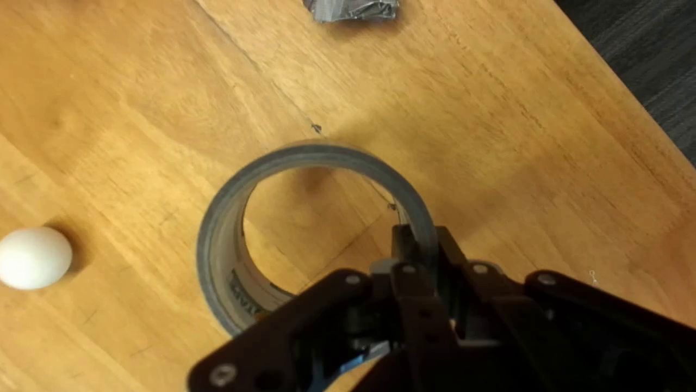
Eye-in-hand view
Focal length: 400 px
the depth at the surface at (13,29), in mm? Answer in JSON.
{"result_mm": 246}

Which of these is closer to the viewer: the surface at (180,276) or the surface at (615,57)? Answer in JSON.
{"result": "surface at (180,276)"}

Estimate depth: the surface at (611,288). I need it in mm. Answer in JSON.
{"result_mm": 255}

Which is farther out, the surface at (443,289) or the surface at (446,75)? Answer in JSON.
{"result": "surface at (446,75)"}

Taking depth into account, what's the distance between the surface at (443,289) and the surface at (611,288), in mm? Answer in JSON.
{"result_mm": 176}

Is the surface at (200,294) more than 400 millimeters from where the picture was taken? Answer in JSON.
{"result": false}

